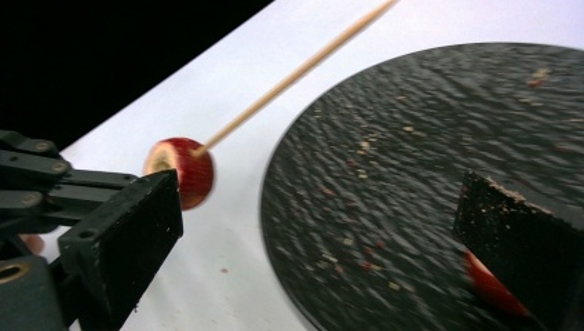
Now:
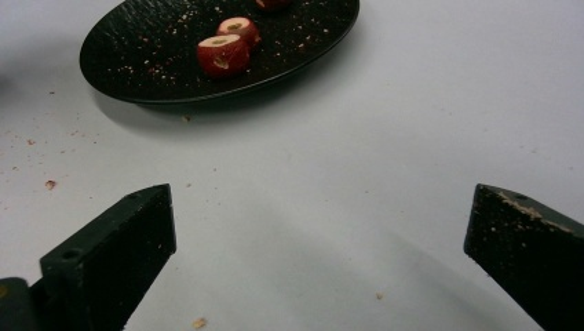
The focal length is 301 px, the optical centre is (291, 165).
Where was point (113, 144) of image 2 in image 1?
out of view
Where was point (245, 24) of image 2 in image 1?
hidden
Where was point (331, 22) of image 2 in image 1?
out of view
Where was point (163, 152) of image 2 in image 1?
out of view
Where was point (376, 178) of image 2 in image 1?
out of view
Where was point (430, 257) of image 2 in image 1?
out of view
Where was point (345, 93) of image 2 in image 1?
out of view
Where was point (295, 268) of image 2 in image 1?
out of view
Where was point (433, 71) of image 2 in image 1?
out of view
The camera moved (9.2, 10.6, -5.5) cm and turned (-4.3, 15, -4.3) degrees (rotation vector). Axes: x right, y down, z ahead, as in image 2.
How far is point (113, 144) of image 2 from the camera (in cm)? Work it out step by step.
Match in image 1: out of view, so can't triangulate
Estimated depth ≈ 18.4 cm
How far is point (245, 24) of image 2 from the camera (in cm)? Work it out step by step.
Match in image 1: hidden, so can't triangulate
Estimated depth ≈ 20.0 cm
